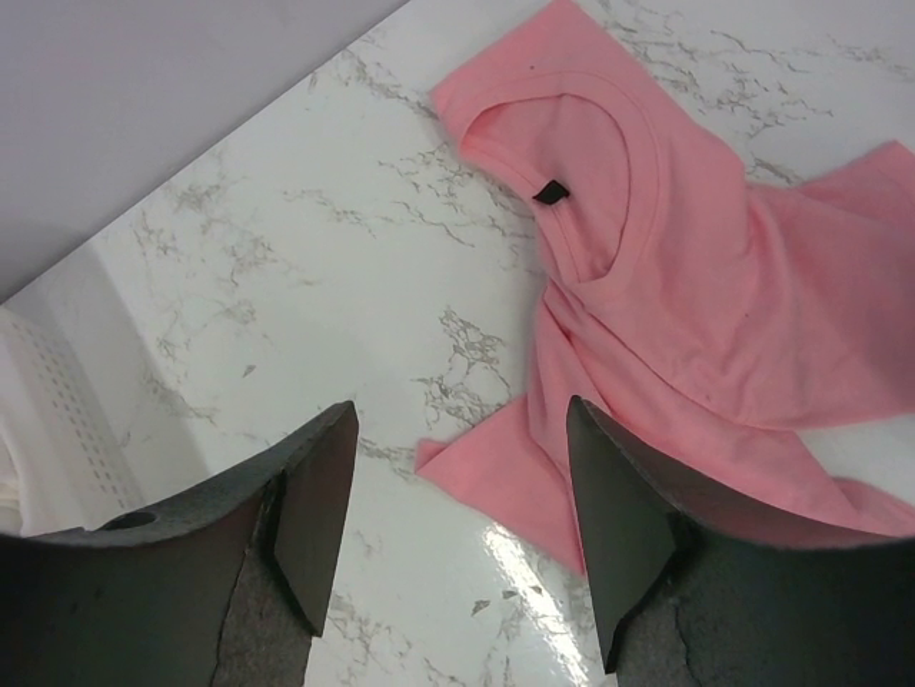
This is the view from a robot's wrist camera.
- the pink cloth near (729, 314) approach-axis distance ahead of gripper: 15.6 cm.
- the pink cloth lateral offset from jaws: 16.7 cm right.
